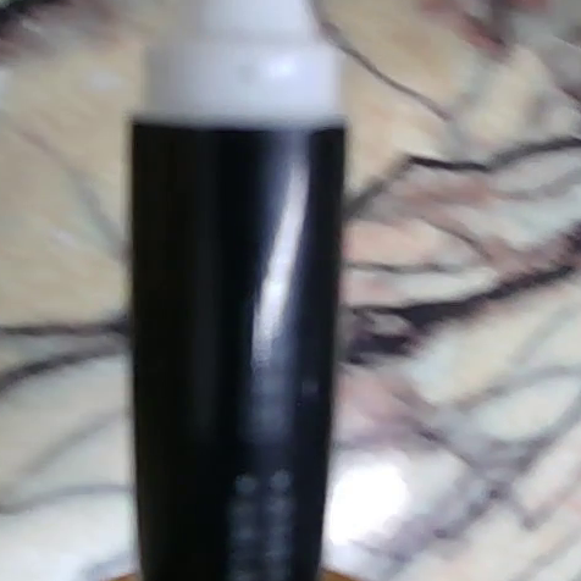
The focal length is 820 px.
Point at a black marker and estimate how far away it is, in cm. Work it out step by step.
Position in the image: (233, 354)
Edges: (131, 290), (338, 293)
Apparent size = √((338 - 131)² + (293 - 290)²) = 207 px
Real size ≈ 1.2 cm
Distance = focal length × real size / apparent size = 820 × 1.2 / 207 = 4.8 cm
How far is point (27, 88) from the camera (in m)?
0.17
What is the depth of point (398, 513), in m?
0.19
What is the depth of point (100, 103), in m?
0.18
